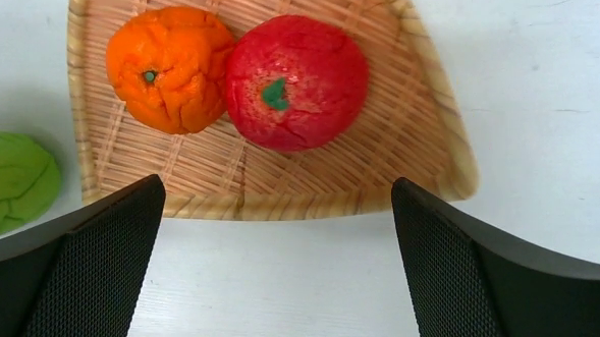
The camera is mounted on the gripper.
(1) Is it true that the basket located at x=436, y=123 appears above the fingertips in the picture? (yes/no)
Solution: Yes.
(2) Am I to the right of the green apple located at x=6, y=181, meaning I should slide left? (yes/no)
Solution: Yes.
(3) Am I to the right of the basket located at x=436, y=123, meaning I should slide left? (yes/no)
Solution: No.
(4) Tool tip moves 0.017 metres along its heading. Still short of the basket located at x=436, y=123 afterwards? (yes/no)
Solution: Yes.
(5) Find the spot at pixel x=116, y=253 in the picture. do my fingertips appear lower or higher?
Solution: Higher.
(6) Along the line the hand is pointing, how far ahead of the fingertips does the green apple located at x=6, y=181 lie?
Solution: 0.050 metres.
